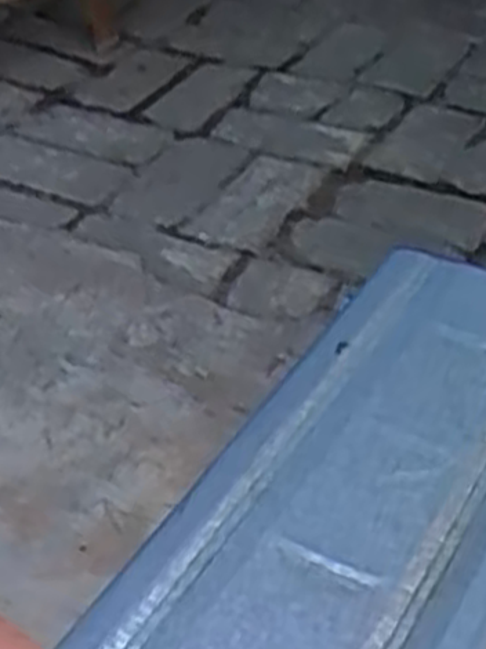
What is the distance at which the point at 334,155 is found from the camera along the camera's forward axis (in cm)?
133.5

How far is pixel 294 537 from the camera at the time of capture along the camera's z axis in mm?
233

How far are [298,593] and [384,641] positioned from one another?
20mm

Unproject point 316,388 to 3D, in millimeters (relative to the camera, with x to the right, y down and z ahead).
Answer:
(19, 16, 274)

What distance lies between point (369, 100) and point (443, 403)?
1336 mm

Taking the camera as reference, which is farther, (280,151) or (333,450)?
(280,151)

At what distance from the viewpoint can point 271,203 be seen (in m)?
1.254

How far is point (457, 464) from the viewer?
9.99 inches

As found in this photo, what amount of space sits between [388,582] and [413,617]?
1.0 cm

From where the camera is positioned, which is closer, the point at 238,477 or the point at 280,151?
the point at 238,477

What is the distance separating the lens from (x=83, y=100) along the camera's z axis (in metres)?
1.465

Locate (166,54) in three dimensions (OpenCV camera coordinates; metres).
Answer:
(-0.119, -0.417, 1.681)

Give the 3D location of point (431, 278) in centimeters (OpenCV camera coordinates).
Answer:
(5.5, -1.3, 31.5)

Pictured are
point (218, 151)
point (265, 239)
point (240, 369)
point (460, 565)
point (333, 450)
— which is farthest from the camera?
point (218, 151)

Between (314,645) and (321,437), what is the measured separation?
60mm

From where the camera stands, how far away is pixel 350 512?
240 millimetres

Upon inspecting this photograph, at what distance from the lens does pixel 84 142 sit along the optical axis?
1392mm

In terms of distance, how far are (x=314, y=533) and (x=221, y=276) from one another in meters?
0.893

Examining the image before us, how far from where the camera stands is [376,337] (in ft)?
0.967

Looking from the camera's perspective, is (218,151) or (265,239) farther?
(218,151)

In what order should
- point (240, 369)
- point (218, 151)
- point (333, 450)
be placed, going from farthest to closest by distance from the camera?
point (218, 151) → point (240, 369) → point (333, 450)

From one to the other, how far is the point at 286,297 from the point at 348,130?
35.8cm

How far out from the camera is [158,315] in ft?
3.551
